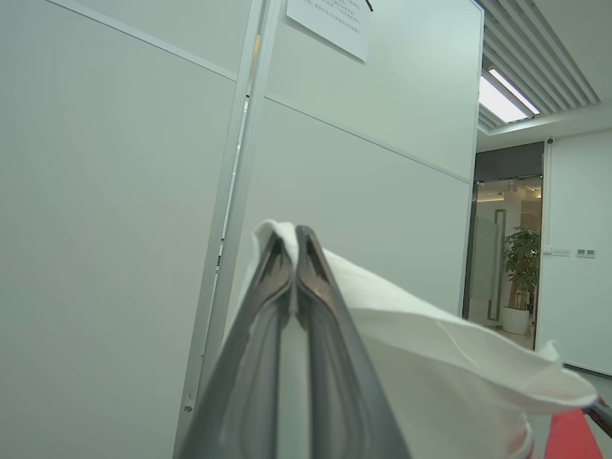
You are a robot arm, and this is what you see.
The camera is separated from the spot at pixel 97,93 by 51.8 cm.
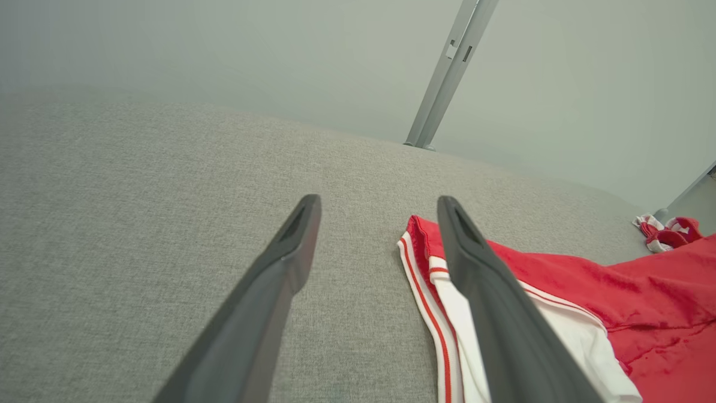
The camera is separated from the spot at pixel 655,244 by 39.5 cm.
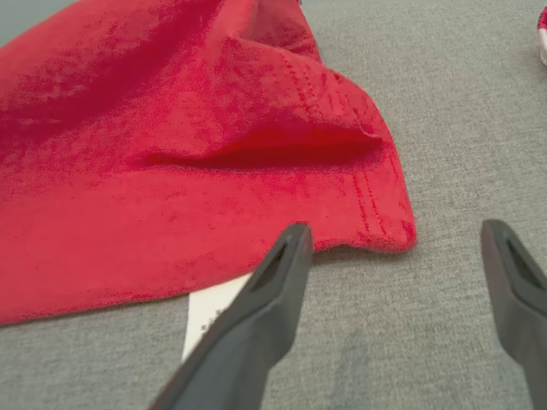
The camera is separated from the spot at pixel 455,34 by 24.4 cm.
